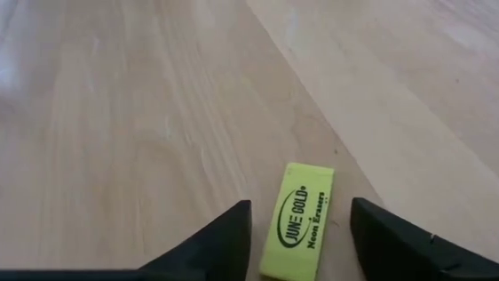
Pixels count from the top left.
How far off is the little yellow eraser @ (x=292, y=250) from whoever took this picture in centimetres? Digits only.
9.3
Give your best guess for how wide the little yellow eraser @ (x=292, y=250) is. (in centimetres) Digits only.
1.8
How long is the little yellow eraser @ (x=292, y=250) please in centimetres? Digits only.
4.1
